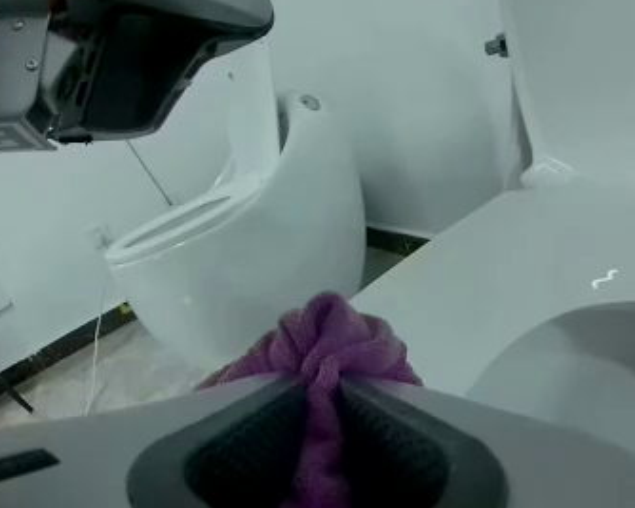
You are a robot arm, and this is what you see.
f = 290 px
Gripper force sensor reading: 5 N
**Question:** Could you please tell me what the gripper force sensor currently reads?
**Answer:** The gripper force sensor reads 5 N.

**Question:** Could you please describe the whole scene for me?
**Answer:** A gripper holds a bunched purple cloth in the foreground of a room with pale walls. Behind it stands a white toilet with its lid raised, and another smooth white fixture fills the right side. Part of a dark mechanical device is visible at the upper left.

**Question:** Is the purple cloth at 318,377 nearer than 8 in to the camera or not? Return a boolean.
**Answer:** true

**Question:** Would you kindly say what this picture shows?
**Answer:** The picture shows a gripper holding a purple cloth in a bathroom with a white toilet.

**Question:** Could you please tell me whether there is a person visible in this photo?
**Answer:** No, there is no person visible in the photo.

